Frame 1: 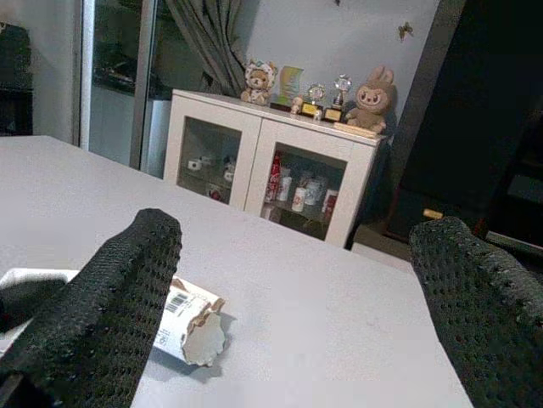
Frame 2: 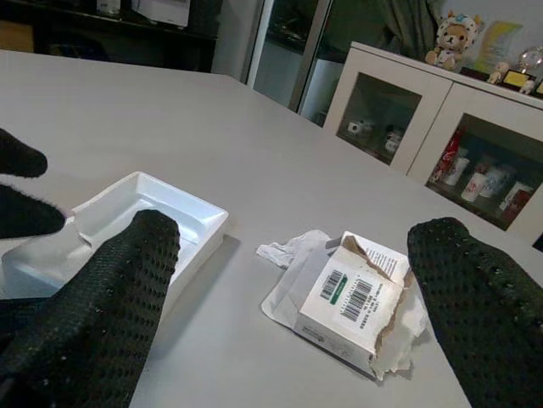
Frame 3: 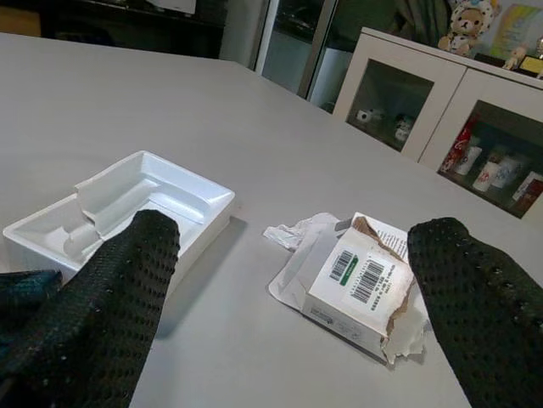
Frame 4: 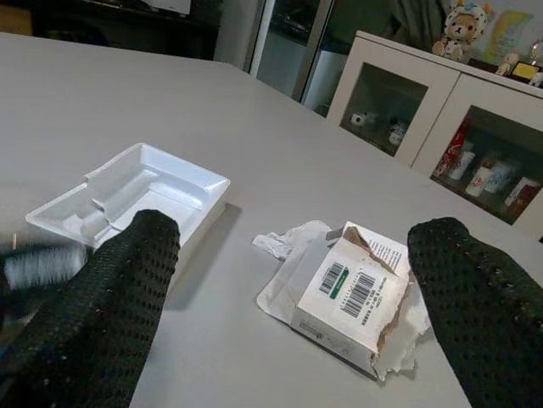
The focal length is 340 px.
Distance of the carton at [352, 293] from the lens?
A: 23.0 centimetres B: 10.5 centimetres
A
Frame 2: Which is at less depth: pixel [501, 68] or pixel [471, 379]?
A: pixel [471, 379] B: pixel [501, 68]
A
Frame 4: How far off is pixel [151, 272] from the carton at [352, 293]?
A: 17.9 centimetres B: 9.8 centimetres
A
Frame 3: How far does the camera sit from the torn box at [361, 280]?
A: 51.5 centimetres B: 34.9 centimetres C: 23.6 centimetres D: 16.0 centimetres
C
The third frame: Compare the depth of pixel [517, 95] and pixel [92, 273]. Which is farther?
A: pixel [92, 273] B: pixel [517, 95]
B
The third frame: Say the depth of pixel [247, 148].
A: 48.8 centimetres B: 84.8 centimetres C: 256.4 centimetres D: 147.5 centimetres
A
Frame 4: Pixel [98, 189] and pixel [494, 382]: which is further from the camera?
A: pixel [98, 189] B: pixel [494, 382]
A
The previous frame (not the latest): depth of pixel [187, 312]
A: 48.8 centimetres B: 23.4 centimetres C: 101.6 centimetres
B
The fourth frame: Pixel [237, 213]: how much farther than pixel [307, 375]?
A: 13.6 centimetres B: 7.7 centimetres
A
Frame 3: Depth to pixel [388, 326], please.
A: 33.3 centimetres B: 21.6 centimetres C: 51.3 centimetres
B
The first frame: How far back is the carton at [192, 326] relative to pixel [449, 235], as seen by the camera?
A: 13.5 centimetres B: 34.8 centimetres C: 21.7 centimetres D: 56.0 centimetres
C
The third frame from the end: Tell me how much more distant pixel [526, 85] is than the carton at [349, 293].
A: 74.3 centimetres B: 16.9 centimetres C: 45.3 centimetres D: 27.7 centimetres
A
